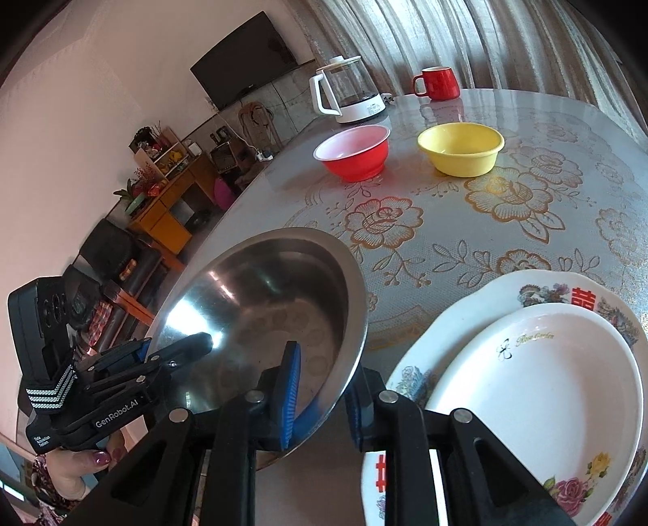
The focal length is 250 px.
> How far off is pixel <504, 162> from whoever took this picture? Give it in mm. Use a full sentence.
Pixel <504, 162> sits 230 millimetres from the camera.
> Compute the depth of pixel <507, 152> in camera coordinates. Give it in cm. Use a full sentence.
Measured from the camera, pixel <507, 152> is 23.7 centimetres away.
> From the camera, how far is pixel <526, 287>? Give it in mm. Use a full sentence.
The depth of pixel <526, 287> is 110 millimetres.
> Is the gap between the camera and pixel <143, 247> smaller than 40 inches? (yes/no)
No
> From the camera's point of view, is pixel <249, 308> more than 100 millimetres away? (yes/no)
Yes
